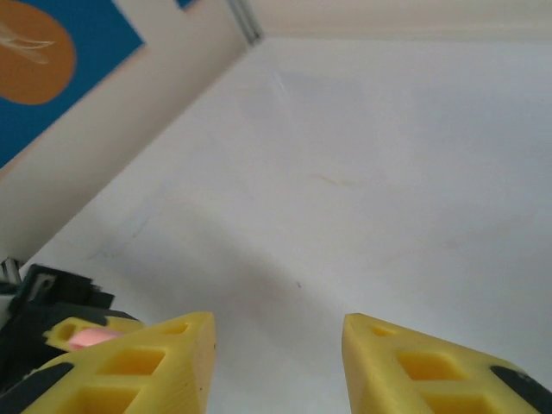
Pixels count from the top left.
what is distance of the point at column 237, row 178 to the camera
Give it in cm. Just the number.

50.1

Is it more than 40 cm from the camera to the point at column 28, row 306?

No.

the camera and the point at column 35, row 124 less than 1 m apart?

Yes.

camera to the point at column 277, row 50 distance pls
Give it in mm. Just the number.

703

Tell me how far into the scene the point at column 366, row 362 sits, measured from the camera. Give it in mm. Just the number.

70

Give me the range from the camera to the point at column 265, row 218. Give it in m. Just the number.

0.428

